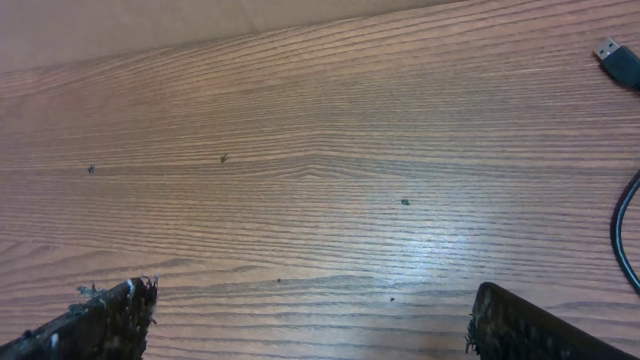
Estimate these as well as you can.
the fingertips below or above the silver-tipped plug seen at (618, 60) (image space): below
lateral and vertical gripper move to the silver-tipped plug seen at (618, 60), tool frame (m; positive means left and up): (-0.22, 0.05)
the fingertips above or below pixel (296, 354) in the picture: above
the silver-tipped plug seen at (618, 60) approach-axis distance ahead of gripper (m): 0.18
